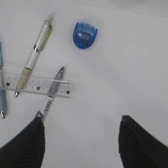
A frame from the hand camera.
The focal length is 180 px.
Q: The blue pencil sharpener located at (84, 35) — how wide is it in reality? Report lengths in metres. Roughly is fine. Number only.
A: 0.04
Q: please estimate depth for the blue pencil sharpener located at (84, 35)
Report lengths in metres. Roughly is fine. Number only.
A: 0.29
